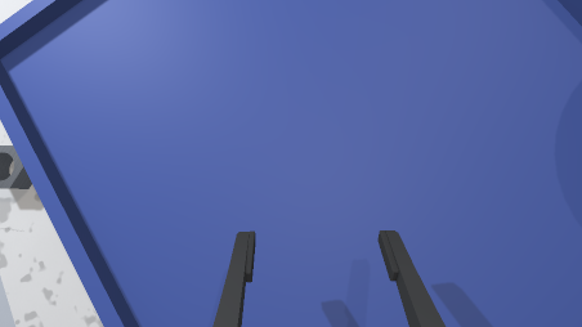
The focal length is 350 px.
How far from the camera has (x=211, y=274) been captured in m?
0.146

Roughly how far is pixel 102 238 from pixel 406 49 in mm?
155

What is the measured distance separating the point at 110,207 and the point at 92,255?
21mm

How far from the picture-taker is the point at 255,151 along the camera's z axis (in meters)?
0.150

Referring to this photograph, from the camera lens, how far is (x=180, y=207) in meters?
0.151

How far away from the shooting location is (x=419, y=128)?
142 mm

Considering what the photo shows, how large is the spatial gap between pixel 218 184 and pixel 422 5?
0.116m

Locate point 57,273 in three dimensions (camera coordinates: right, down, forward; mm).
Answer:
(-106, 50, 157)

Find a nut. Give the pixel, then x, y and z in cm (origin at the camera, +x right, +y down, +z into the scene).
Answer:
[1, 168], at (-13.6, 0.2, 16.3)

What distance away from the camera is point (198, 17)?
0.160 metres

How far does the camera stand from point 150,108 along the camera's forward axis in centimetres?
15.8

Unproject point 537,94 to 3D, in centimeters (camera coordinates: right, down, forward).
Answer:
(9.7, -2.7, 13.8)

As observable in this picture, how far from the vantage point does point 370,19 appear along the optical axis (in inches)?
5.91

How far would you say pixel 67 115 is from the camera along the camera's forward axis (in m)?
0.163

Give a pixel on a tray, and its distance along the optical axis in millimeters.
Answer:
[352,140], 145 millimeters
